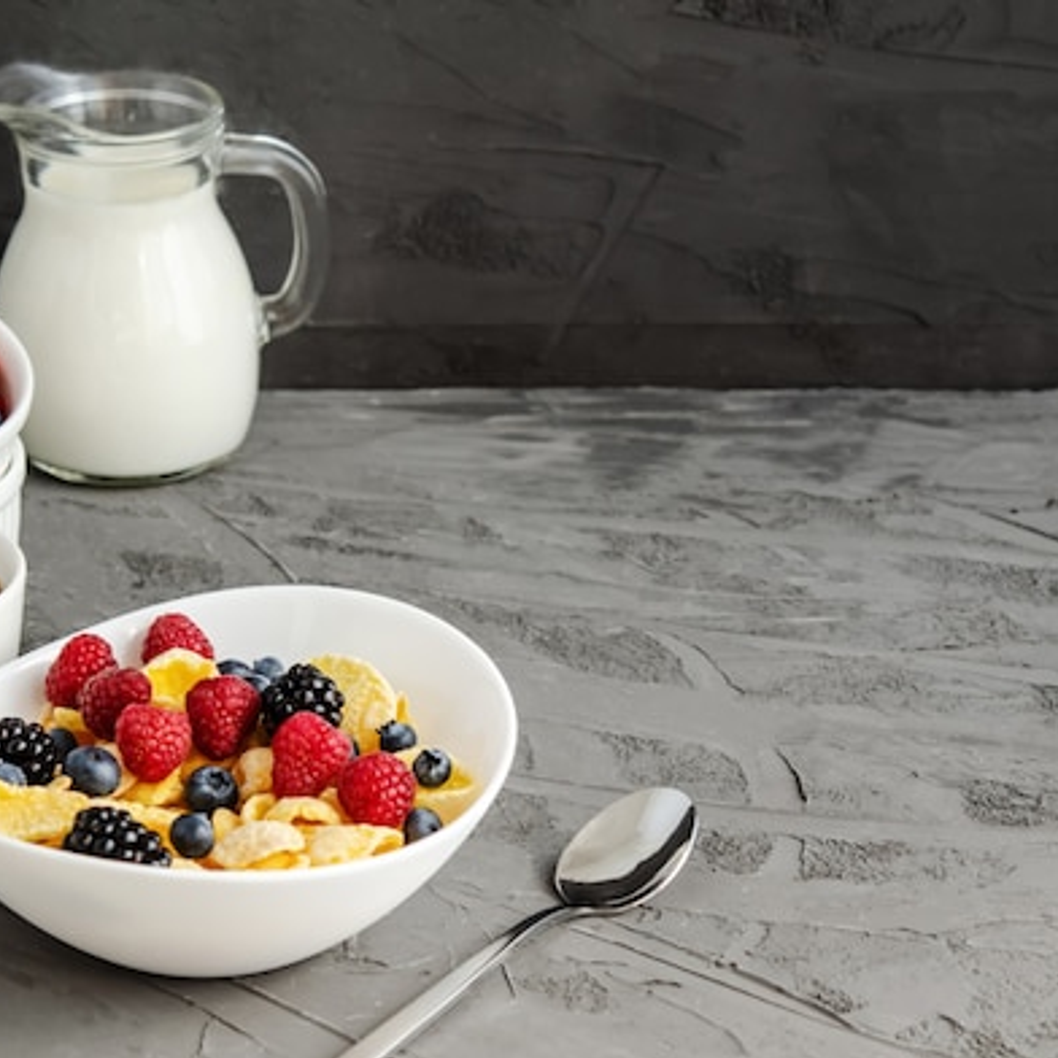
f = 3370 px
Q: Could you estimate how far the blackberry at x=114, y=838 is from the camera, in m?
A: About 0.792 metres.
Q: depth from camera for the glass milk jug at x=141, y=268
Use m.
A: About 1.039 metres.
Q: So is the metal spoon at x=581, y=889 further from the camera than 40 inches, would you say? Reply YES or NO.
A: NO.
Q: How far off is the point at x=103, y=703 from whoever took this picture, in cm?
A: About 85.0 centimetres.
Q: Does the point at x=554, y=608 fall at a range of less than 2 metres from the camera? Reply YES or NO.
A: YES.
